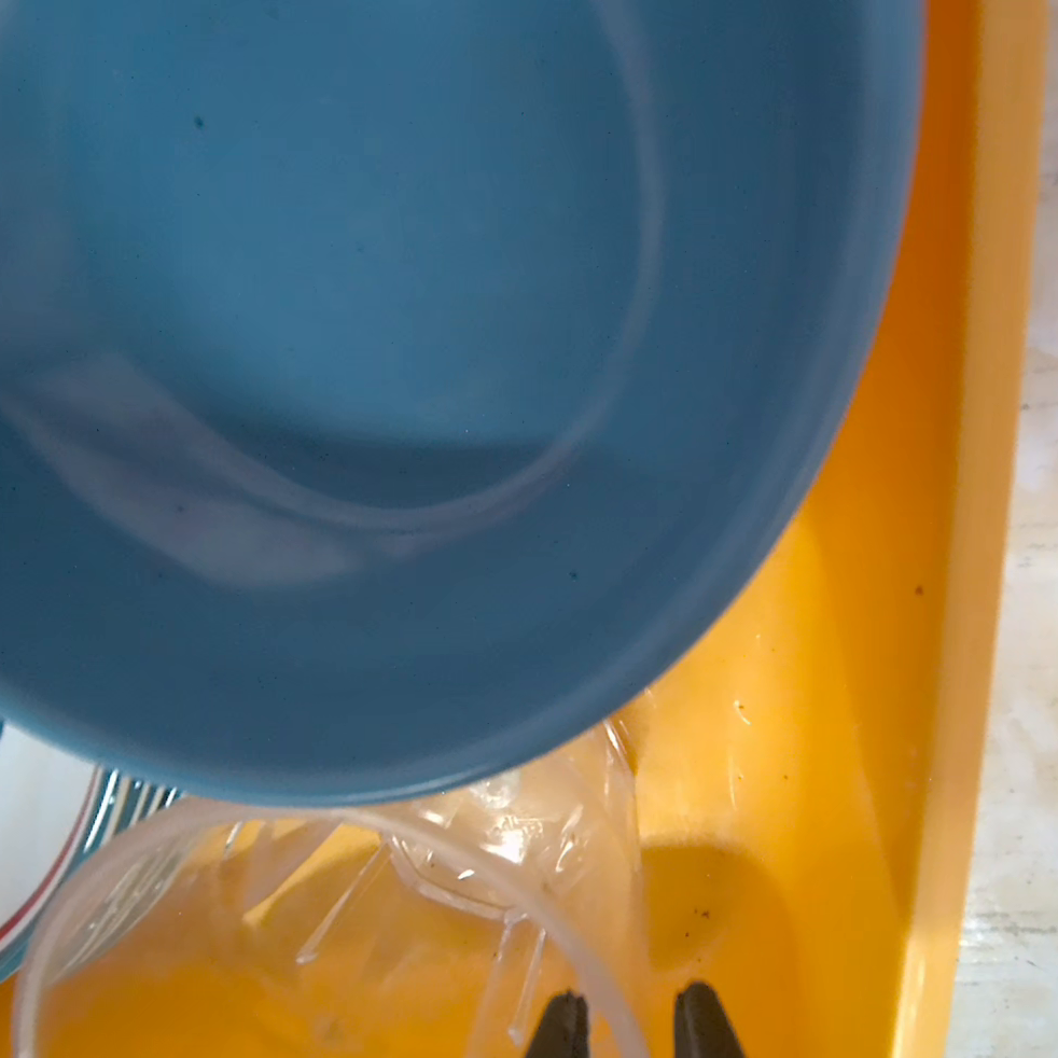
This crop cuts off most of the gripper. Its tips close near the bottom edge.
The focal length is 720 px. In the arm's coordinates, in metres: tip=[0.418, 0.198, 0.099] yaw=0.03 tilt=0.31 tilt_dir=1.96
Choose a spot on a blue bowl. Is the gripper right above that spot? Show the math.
Blue bowl: pixel (280, 365)
Spot straight below the gripper: (660, 777)
Gap right in the image: about -0.049 m
Gap up in the image: about 0.080 m
Image right, in the arm's axes = (cos(yaw), sin(yaw)) = (cos(0.03), sin(0.03)) = (1.000, 0.030)
Image up, in the arm's axes = (-sin(yaw), cos(yaw)) = (-0.030, 1.000)
Move = gap right * image right + gap up * image up = -0.049 * (1.000, 0.030) + 0.080 * (-0.030, 1.000) = (-0.051, 0.079) m
Target = tip + move = (0.418, 0.198) + (-0.051, 0.079) = (0.367, 0.277) m
Distance to move = sqrt((-0.051)^2 + 0.079^2) = 0.094 m
Lined up (within 0.02 m)? 0.094 >= 0.02, so no
